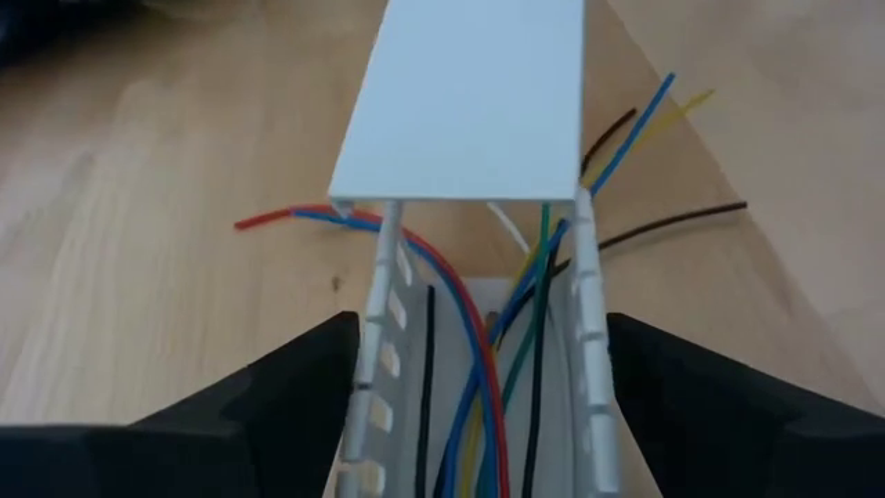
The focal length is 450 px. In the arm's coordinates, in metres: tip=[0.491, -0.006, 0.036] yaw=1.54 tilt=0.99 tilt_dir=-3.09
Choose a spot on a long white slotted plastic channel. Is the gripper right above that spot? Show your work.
Long white slotted plastic channel: pixel (477, 292)
Where the gripper would land: (491, 368)
Error right in the image ≈ -0.004 m
Error up in the image ≈ 0.028 m
Image right, in the arm's axes = (cos(yaw), sin(yaw)) = (cos(1.54), sin(1.54)) = (0.031, 1.000)
Image up, in the arm's axes = (-sin(yaw), cos(yaw)) = (-1.000, 0.031)
Move = error right × image right + error up × image up = -0.004 × (0.031, 1.000) + 0.028 × (-1.000, 0.031) = (-0.028, -0.003) m
Goal = tip + move = (0.491, -0.006) + (-0.028, -0.003) = (0.463, -0.009) m
Length of the move = √((-0.028)² + (-0.003)²) = 0.028 m
Lined up (within 0.02 m)? 0.028 ≥ 0.02, so no
